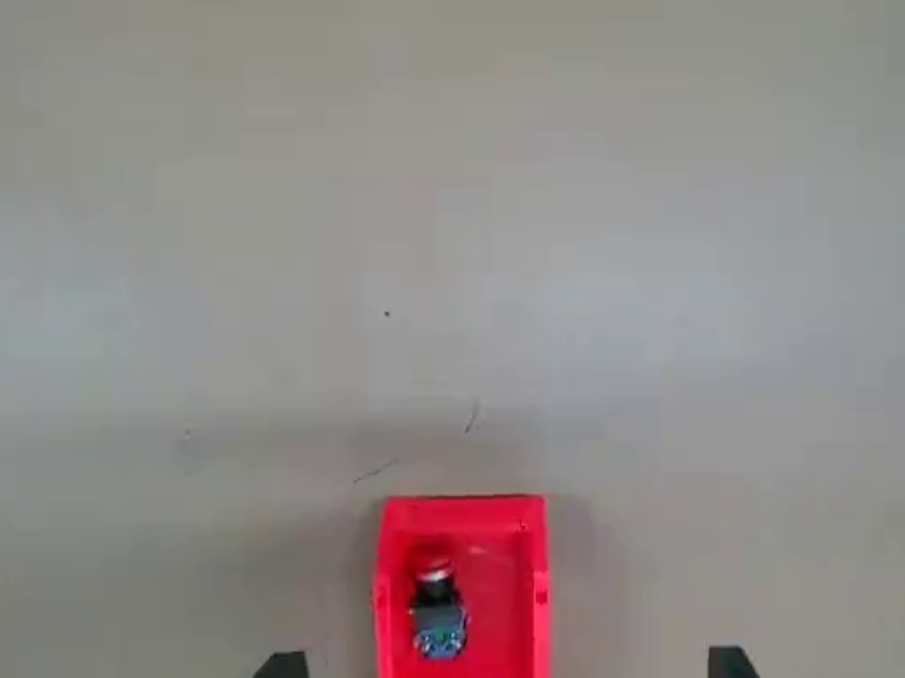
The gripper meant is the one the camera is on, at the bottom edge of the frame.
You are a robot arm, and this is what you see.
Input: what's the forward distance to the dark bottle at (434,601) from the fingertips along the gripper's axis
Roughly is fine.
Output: Approx. 31 centimetres.
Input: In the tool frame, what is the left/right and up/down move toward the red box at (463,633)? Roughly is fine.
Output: Left 6 centimetres, then down 14 centimetres.
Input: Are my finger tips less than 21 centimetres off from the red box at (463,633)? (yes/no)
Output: no
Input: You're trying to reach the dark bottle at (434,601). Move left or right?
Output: left
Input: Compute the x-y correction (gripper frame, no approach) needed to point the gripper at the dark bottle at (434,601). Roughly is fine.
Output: Left 8 centimetres, then down 11 centimetres.
